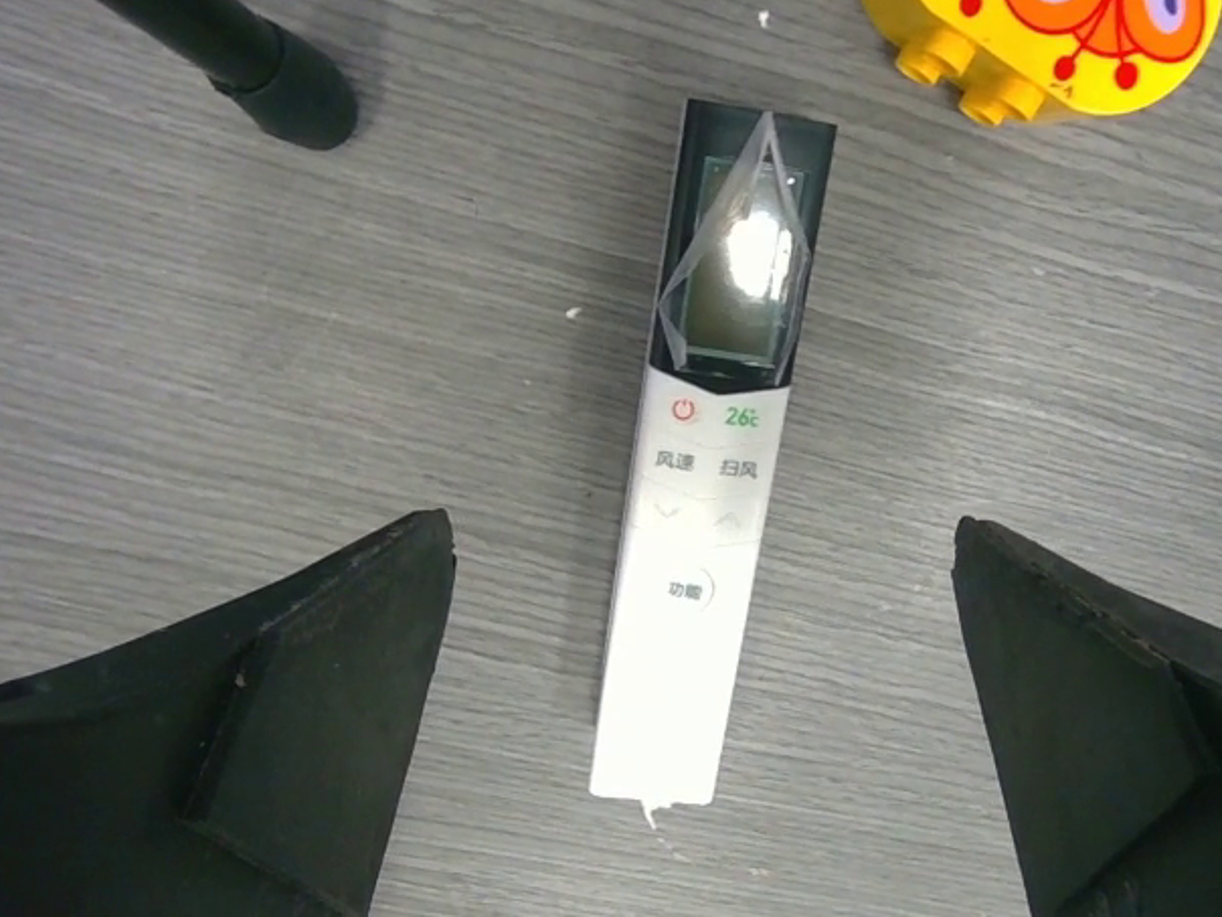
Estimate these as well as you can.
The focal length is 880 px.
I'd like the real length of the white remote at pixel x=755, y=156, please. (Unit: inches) Best guess, 5.9 in.
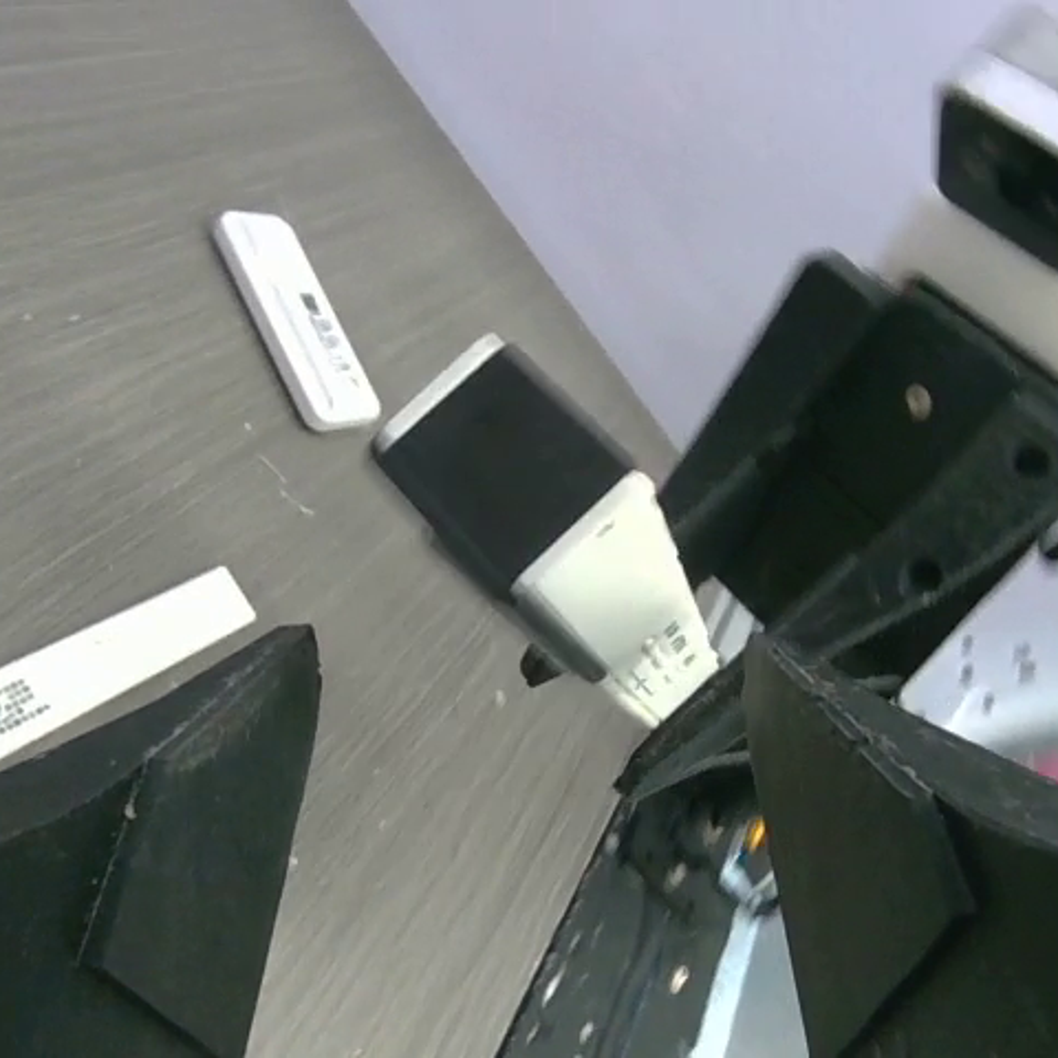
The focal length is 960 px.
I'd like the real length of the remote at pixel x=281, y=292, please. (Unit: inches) Best guess, 5.2 in.
